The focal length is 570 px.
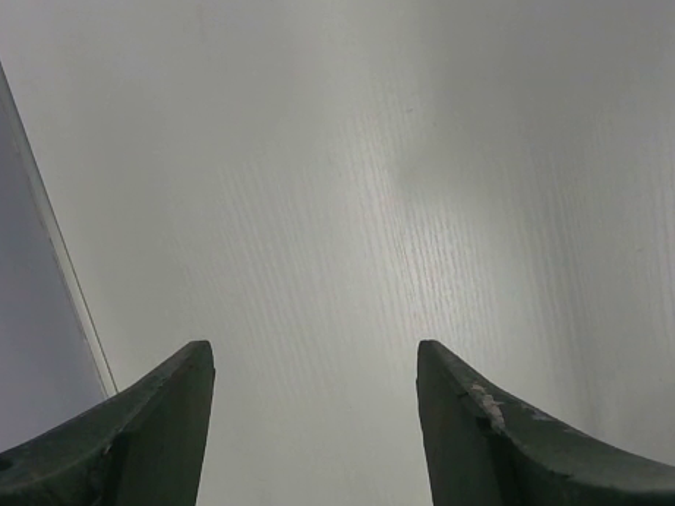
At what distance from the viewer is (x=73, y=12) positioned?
0.34 meters

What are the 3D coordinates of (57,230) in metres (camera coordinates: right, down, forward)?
(-0.190, -0.015, 0.382)

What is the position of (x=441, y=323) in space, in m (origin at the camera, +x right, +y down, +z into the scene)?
(0.060, 0.041, 0.332)

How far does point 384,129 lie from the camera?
1.020 feet

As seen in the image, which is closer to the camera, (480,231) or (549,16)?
(549,16)

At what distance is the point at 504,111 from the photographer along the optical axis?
0.964 ft

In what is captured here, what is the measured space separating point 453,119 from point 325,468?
239 millimetres

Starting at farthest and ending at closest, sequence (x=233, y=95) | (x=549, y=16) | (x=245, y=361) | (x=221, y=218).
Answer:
(x=245, y=361)
(x=221, y=218)
(x=233, y=95)
(x=549, y=16)

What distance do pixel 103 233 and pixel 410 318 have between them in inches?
8.17

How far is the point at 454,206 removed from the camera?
312mm

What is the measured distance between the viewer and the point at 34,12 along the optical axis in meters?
0.34

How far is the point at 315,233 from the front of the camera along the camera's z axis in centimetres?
33.6

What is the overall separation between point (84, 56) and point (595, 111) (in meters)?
0.29

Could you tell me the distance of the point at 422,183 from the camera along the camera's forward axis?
313 millimetres

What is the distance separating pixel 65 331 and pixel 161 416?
350 millimetres

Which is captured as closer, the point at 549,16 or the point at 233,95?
the point at 549,16

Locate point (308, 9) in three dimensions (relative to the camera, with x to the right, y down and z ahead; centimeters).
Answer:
(-1.6, -12.8, 30.4)

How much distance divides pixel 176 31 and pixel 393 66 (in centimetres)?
12.5

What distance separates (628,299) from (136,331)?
0.30 metres

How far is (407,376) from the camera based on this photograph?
0.35 m

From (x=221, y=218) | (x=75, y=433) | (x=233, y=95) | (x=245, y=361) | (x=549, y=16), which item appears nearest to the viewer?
(x=75, y=433)

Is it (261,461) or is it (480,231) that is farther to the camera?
(261,461)

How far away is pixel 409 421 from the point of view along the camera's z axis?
35.4 centimetres
